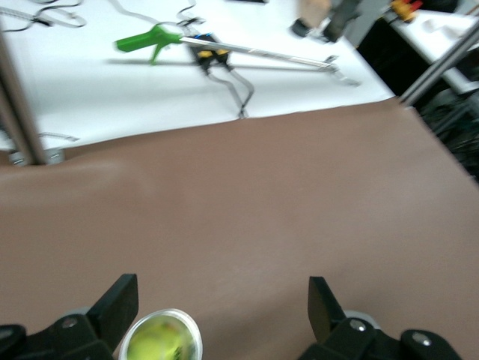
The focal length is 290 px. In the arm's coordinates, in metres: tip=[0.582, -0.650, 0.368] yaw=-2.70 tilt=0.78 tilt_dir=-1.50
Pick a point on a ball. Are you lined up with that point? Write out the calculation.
Ball: at (153, 346)
Spot straight below the gripper: (175, 338)
Offset right in the picture: about -0.022 m
Offset up in the picture: about -0.009 m
Picture right, in the arm's axes = (cos(yaw), sin(yaw)) = (cos(-2.70), sin(-2.70)) = (-0.904, -0.427)
Picture up, in the arm's axes = (-sin(yaw), cos(yaw)) = (0.427, -0.904)
Move = offset right * picture right + offset up * picture up = -0.022 * (-0.904, -0.427) + (-0.009) * (0.427, -0.904) = (0.016, 0.018) m
New position = tip + move = (0.582, -0.650) + (0.016, 0.018) = (0.598, -0.632) m
Length of the move = sqrt(0.016^2 + 0.018^2) = 0.024 m
Lined up (within 0.02 m)? 0.024 >= 0.02, so no
